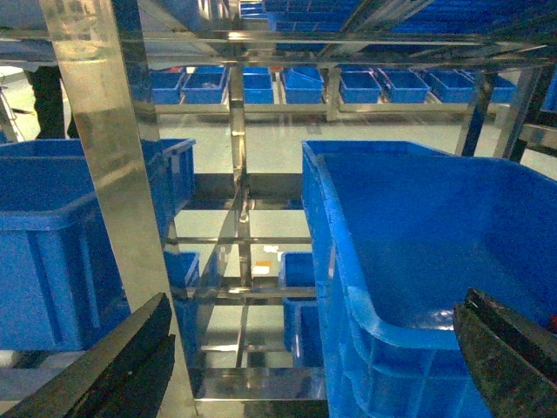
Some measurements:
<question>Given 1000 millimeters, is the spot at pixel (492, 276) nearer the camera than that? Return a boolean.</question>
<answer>true</answer>
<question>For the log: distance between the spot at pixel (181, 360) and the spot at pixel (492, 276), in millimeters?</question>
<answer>483 millimeters</answer>
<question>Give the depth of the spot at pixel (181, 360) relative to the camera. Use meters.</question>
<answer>0.331 meters</answer>
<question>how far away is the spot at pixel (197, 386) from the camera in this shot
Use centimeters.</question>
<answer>37.0 centimeters</answer>
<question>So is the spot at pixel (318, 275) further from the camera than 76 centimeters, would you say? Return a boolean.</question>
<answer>false</answer>
